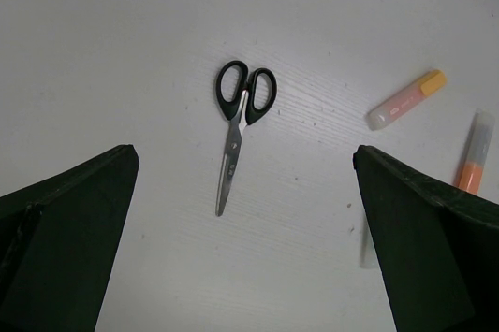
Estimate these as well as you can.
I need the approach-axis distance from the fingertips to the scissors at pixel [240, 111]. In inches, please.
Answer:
6.1 inches from the fingertips.
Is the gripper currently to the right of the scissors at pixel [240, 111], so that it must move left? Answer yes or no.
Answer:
yes
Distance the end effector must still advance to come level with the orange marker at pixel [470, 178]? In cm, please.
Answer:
Around 13.4 centimetres to go.
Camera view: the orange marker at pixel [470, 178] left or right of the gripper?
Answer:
Right, that's it.
